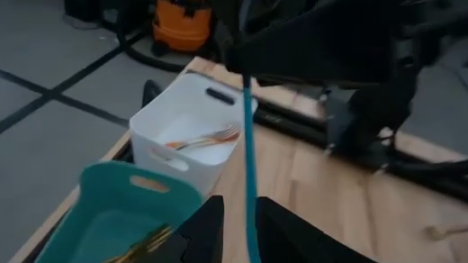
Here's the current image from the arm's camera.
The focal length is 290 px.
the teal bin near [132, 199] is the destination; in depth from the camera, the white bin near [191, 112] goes closer
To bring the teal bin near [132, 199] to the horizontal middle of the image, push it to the right.
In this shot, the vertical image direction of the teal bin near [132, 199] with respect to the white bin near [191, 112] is down.
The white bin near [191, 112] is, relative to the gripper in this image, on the left.
